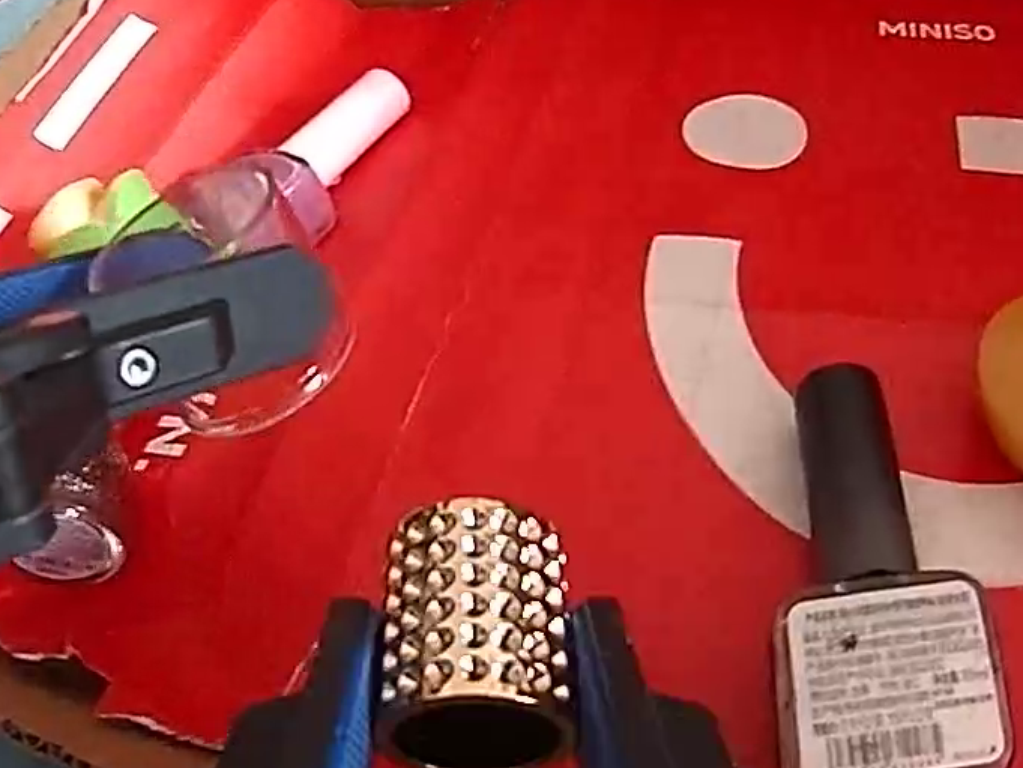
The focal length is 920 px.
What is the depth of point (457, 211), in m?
0.229
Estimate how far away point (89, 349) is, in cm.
11.2
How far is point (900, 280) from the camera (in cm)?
17.9
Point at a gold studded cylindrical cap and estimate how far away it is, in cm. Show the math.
Position in the image: (470, 696)
Edges: (383, 636), (565, 636)
Span in pixels = 565 − 383 = 182 px
Real span ≈ 2.2 cm
Distance = focal length × real span / span in pixels = 920 × 2.2 / 182 = 11.1 cm
